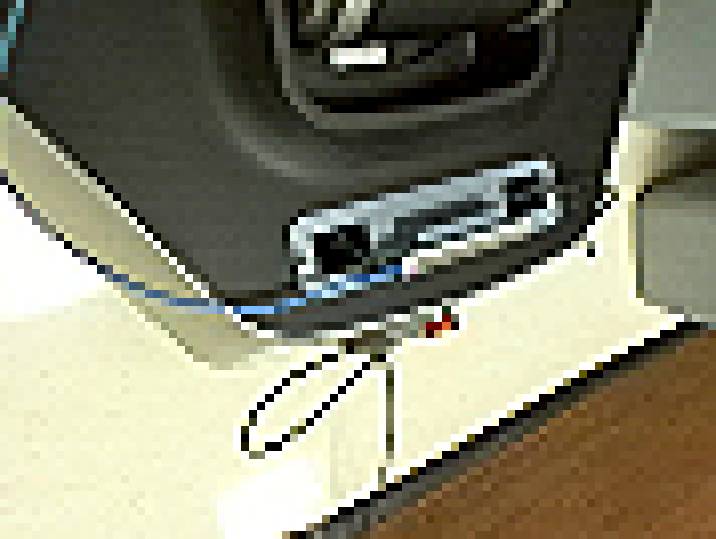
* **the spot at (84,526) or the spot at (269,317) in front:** the spot at (269,317)
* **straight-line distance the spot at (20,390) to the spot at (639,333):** 903 millimeters
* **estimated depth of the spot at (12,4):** 382 millimeters
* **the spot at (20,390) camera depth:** 741 millimeters
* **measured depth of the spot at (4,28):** 381 millimeters
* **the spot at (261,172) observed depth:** 438 millimeters
